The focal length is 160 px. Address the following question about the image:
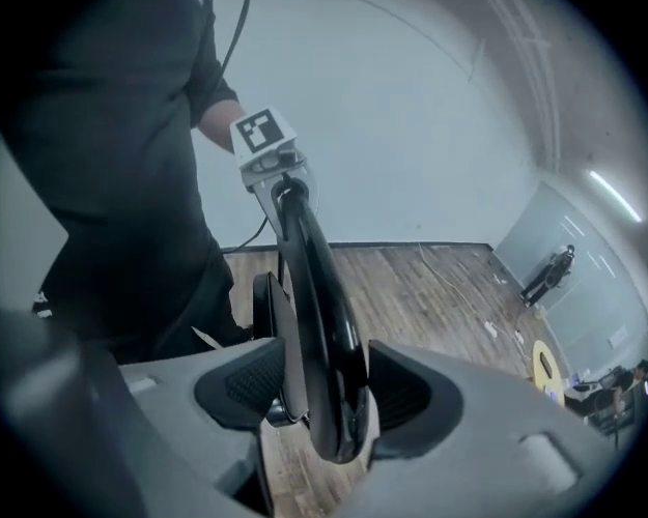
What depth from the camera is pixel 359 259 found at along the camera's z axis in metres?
1.609

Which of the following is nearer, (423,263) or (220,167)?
(220,167)

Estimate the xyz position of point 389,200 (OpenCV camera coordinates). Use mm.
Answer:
(634, -573, 1403)

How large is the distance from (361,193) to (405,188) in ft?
1.599

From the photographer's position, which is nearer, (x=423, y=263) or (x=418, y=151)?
(x=418, y=151)

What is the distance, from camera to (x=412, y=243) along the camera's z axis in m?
1.997

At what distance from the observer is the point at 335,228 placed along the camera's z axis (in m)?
1.485

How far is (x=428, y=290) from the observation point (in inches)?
57.83

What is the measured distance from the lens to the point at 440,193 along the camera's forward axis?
57.77 inches

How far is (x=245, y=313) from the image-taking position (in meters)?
0.984

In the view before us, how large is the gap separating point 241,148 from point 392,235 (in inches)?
73.24

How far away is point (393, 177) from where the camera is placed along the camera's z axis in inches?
48.62

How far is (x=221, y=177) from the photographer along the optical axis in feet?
2.923

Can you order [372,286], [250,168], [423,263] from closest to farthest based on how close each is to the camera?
[250,168]
[372,286]
[423,263]

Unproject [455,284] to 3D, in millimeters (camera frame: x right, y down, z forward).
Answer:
(1694, 320, 1635)

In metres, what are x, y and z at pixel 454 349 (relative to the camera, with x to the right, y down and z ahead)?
(1.151, 0.796, 1.006)

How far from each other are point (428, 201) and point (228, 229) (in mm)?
2058

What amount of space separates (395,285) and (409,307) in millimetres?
250

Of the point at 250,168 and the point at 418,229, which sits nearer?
the point at 250,168

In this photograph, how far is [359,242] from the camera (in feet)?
5.587

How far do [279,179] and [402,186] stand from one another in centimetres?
149.3

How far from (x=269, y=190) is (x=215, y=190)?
1069 mm

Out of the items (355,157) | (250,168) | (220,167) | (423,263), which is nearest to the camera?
(250,168)
